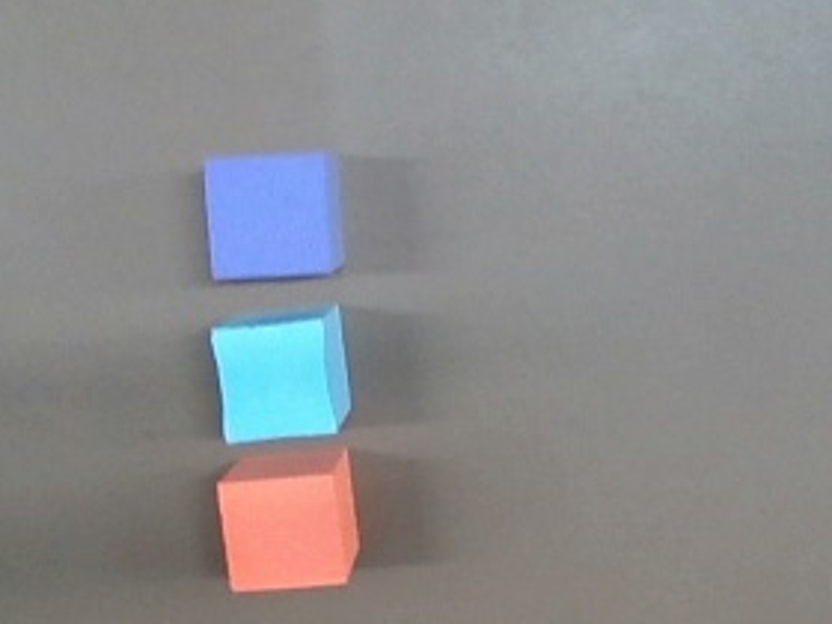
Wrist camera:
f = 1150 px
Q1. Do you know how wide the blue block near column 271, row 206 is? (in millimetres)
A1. It measures about 65 millimeters.

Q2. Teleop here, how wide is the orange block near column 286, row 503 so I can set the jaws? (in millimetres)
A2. Roughly 69 millimeters.

